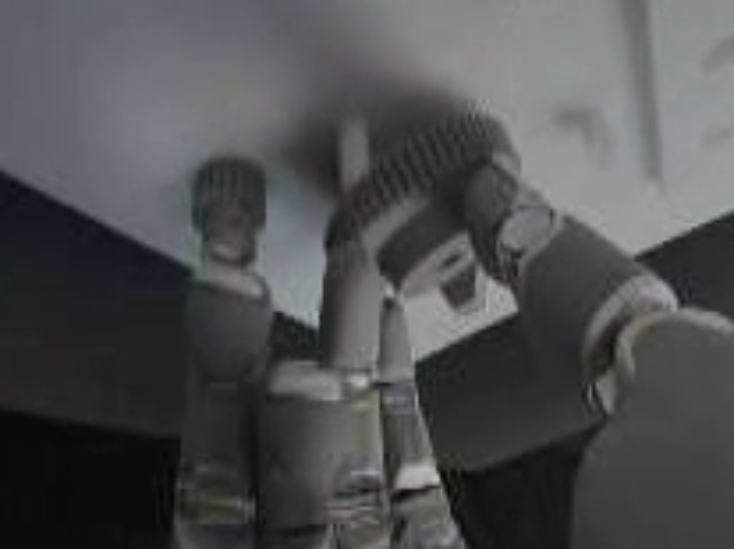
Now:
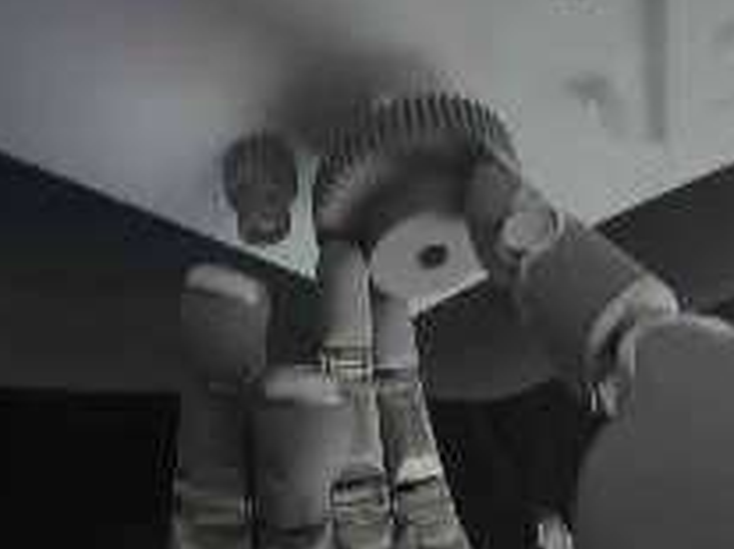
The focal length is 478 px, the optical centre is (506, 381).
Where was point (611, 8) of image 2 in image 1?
[589, 22]
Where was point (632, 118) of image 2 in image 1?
[625, 152]
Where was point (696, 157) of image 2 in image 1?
[696, 200]
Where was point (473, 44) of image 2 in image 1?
[442, 60]
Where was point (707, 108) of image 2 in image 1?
[703, 141]
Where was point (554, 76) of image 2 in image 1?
[534, 100]
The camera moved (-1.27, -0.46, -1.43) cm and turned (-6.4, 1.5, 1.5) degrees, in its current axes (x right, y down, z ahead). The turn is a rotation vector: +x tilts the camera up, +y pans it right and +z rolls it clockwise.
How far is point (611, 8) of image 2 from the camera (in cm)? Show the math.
In image 1: (589, 22)
Lens distortion: too large to triangulate
Depth by eye ≈ 12.3 cm
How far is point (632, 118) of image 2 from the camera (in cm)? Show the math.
In image 1: (625, 152)
Lens distortion: too large to triangulate
Depth by eye ≈ 17.8 cm
